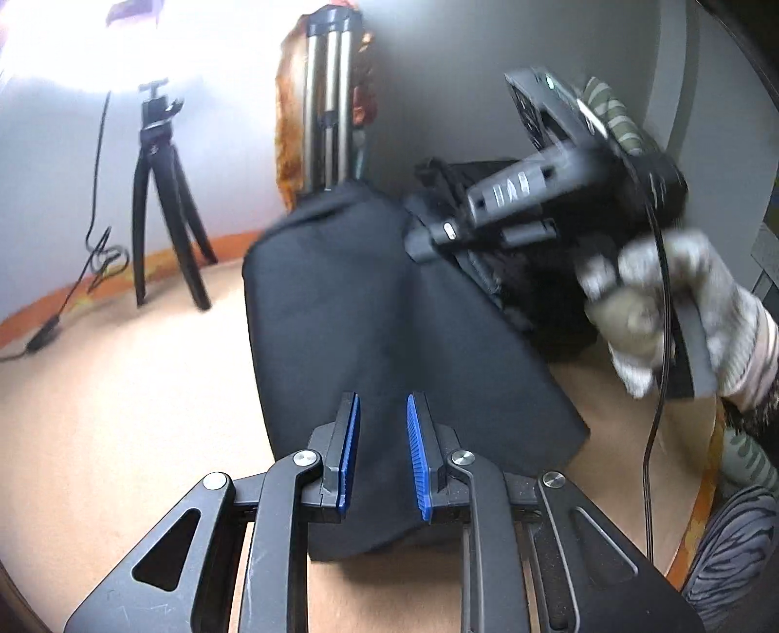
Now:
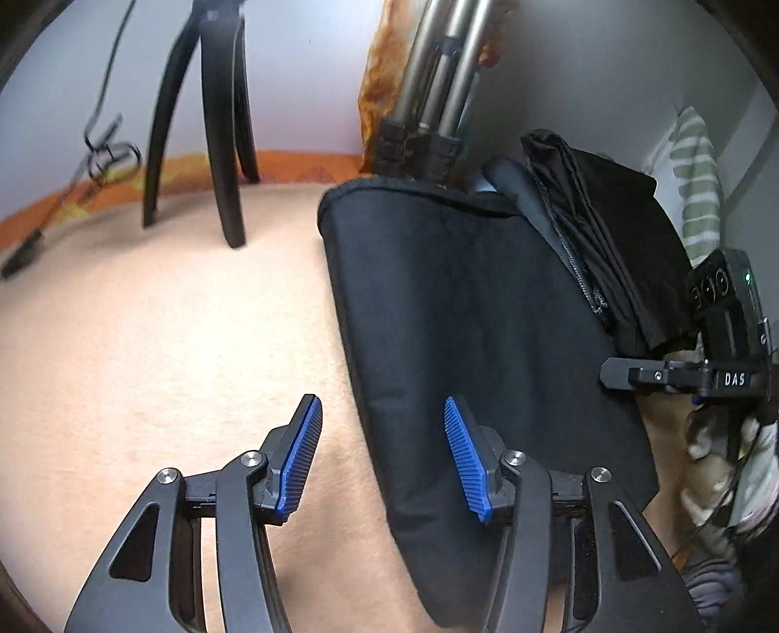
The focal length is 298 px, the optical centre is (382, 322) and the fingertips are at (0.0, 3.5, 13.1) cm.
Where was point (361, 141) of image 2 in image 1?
[289, 214]
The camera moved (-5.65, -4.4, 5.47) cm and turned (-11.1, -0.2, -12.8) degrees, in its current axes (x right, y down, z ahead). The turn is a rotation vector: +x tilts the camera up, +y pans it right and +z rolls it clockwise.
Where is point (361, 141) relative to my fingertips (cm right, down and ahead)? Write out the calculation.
Same point in image 1: (289, 214)
Lens distortion: too large to triangulate
Depth by eye ≈ 27.4 cm
Right of the camera ≈ -2.3 cm
Down from the camera ≈ -19.2 cm
From the fingertips = (right, down, depth) − fingertips = (-2.3, -19.2, 27.4) − (0.0, 3.5, 13.1) = (-2.3, -22.7, 14.3) cm
Would the fingertips close on that exact spot? no
